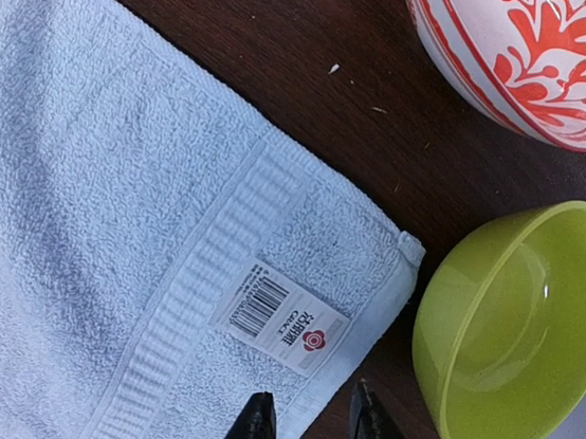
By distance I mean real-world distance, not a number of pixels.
Pixel (87, 308) from pixel (225, 340), distance? Reply in plain English.
Answer:
In the real scene, pixel (87, 308) and pixel (225, 340) are separated by 5.5 centimeters, point to point.
Can you tell how far pixel (188, 214) is from the camera? Reply in plain English.
Answer:
Seen from the camera, pixel (188, 214) lies at a depth of 12.1 centimeters.
Along the viewing direction, how far away is pixel (225, 340)? Reply in plain English.
Answer:
From the look of it, pixel (225, 340) is 12.9 centimeters from the camera.
Pixel (231, 371) — depth? Reply in plain English.
Answer:
Pixel (231, 371) lies at roughly 13.1 centimeters from the camera.
What's the range from the camera to pixel (87, 308)? Reply in plain English.
Answer:
The range from the camera to pixel (87, 308) is 11.7 centimeters.
For this image, determine the depth of pixel (528, 425). Reply in plain English.
Answer:
Measured from the camera, pixel (528, 425) is 12.3 centimeters away.
How far away does pixel (336, 238) sit from the point where this was shot? Reply in plain English.
Answer:
The camera sees pixel (336, 238) at a depth of 13.5 centimeters.
